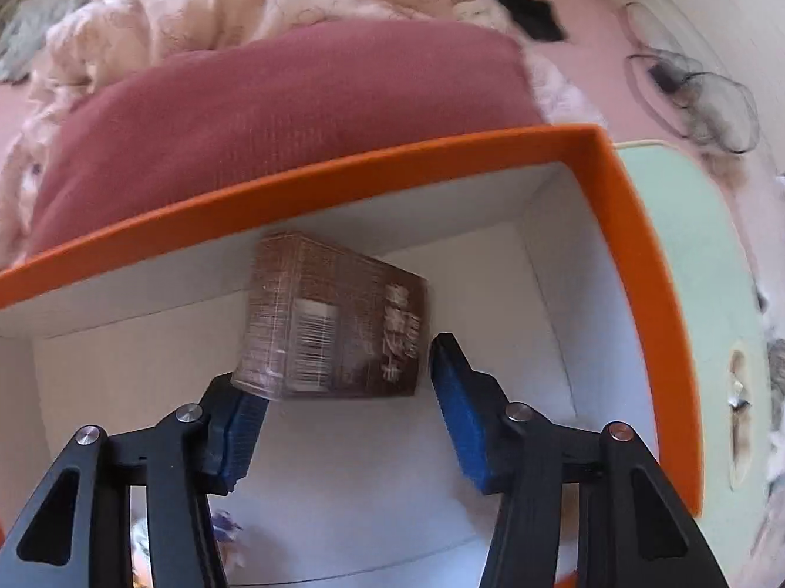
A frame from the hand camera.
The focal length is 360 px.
Determine the distance from the brown packet at 336,321 to the orange box at 642,262. Roughly is fine.
0.08 m.
need width of the brown packet at 336,321
Roughly is fine.
0.04 m.
